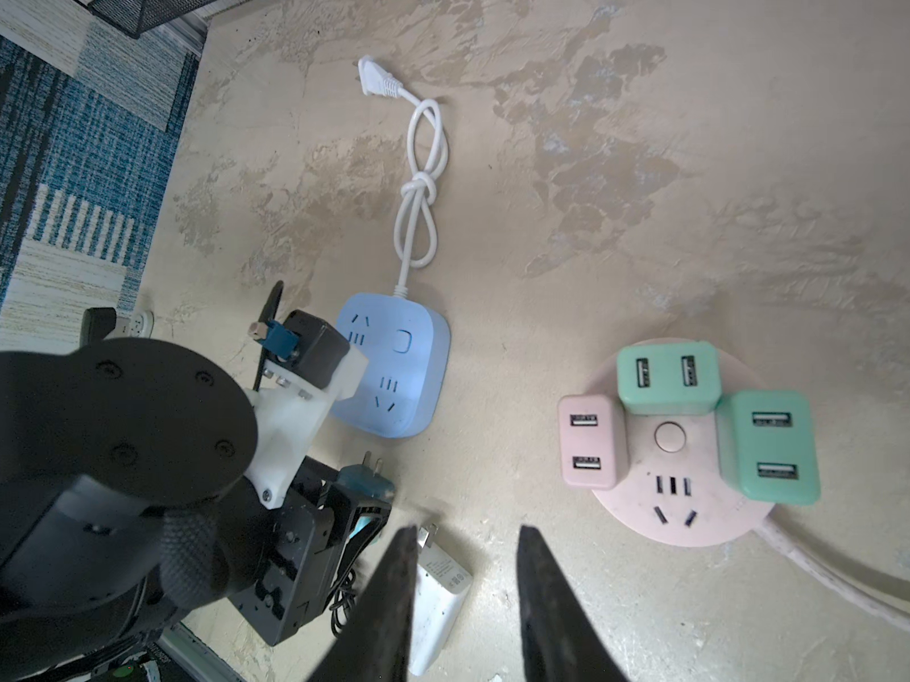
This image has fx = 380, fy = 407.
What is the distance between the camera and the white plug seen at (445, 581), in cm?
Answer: 25.1 cm.
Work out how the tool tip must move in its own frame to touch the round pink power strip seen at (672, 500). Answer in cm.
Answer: Right by 10.5 cm, then down by 7.1 cm, then forward by 8.1 cm.
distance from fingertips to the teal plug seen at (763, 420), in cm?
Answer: 13.1 cm.
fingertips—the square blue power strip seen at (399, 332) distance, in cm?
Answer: 21.0 cm.
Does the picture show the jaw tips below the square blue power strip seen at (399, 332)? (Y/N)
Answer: Y.
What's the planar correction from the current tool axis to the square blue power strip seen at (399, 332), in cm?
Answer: Left by 5.4 cm, then down by 3.9 cm.
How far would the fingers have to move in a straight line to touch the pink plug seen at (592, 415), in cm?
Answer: 10.3 cm.
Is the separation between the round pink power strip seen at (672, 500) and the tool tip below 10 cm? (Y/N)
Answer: N.
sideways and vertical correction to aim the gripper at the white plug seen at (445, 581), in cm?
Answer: Left by 1.6 cm, then down by 15.7 cm.
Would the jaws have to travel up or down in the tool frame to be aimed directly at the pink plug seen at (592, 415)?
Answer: Down.
